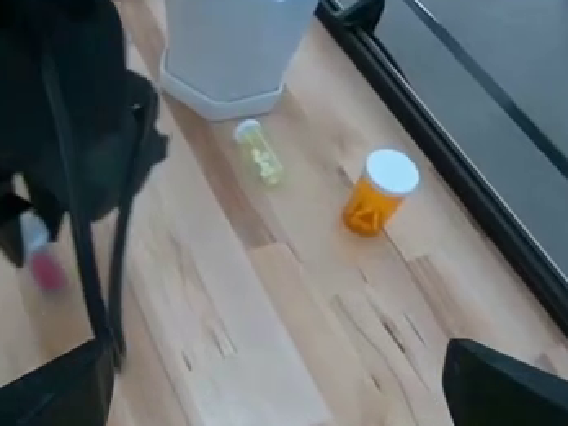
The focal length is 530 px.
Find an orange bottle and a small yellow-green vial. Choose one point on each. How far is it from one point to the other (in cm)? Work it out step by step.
Orange bottle: pixel (390, 178), depth: about 41.9 cm
Small yellow-green vial: pixel (248, 133), depth: about 48.6 cm
Gap in the image plane: about 12.2 cm
Depth gap = 48.6 - 41.9 = 6.7 cm
Total distance = sqrt(gap in the image plane^2 + depth gap^2) = sqrt(12.2^2 + 6.7^2) = 13.9 cm
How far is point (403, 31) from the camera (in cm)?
225.5
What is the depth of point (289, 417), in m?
0.38
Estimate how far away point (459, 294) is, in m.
0.46
